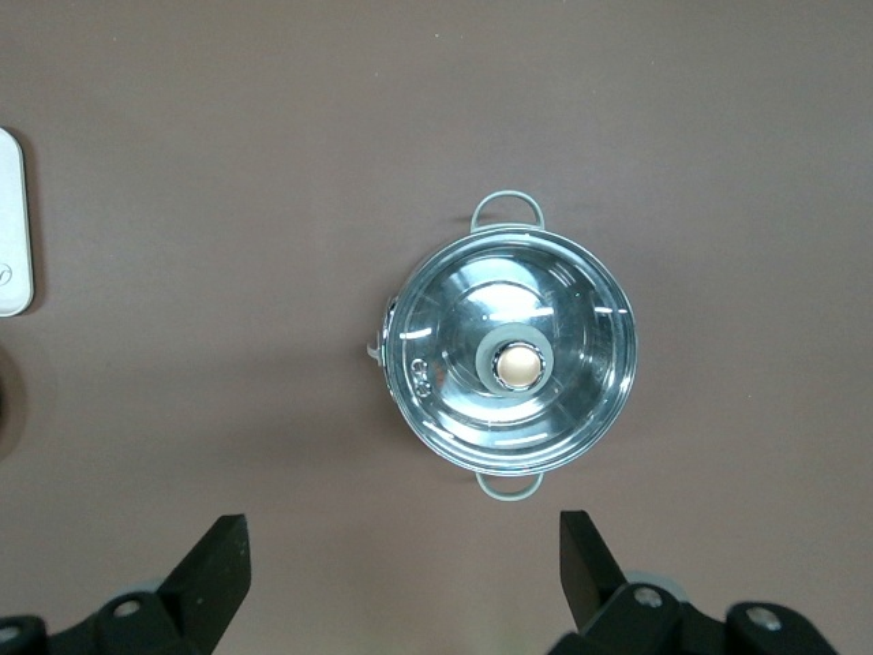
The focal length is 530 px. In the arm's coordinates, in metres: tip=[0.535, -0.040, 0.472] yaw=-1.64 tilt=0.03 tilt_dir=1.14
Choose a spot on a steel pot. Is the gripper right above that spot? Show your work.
Steel pot: at (505, 351)
Spot straight below the gripper: (436, 341)
Gap right in the picture ≈ 0.064 m
Gap up in the picture ≈ 0.008 m
Picture right, in the arm's axes = (cos(yaw), sin(yaw)) = (cos(-1.64), sin(-1.64)) = (-0.069, -0.998)
Picture up, in the arm's axes = (-sin(yaw), cos(yaw)) = (0.998, -0.069)
Move = gap right * picture right + gap up * picture up = 0.064 * (-0.069, -0.998) + 0.008 * (0.998, -0.069) = (0.004, -0.064) m
Goal = tip + move = (0.535, -0.040) + (0.004, -0.064) = (0.539, -0.104) m
Distance to move = sqrt(0.004^2 + (-0.064)^2) = 0.064 m
Lined up (within 0.02 m)? 0.064 >= 0.02, so no
